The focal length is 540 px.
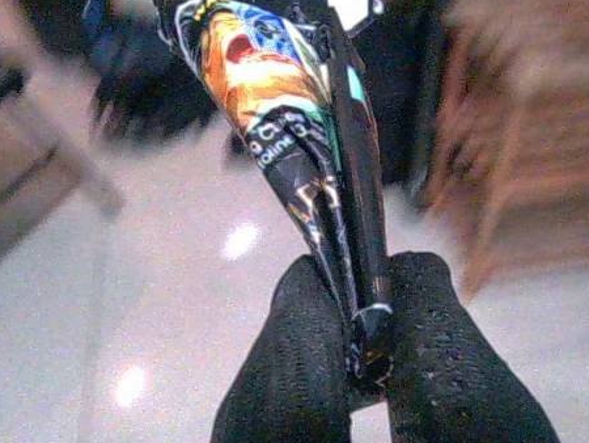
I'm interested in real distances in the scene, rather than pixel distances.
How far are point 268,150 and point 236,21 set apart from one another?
1.64 inches

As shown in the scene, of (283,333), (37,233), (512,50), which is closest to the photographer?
(283,333)

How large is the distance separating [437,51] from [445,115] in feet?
0.35

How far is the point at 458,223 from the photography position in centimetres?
102.8

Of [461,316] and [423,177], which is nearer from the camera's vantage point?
[461,316]

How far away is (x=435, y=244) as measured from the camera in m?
1.02

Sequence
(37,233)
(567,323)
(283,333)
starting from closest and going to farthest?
(283,333)
(567,323)
(37,233)

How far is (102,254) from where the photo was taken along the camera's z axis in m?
1.07

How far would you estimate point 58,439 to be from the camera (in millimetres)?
812

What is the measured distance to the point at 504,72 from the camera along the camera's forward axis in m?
0.67

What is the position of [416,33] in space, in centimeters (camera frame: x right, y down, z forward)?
(20.8, -31.8, 90.0)

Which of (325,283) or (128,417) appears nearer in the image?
(325,283)

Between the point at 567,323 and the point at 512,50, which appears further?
the point at 567,323

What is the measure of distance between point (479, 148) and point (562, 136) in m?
0.13

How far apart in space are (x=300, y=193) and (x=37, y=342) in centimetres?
98.4

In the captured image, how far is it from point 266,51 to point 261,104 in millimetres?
16

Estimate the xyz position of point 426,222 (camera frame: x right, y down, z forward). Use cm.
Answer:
(26.6, 0.1, 106.2)

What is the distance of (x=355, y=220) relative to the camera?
8.6 cm

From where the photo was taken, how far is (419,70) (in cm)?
92.0

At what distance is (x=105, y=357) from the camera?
2.976ft

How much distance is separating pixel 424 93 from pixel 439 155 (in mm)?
115

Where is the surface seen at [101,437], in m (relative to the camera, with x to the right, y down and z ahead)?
(-0.297, 0.332, 0.810)

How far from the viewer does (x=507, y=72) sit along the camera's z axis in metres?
0.67
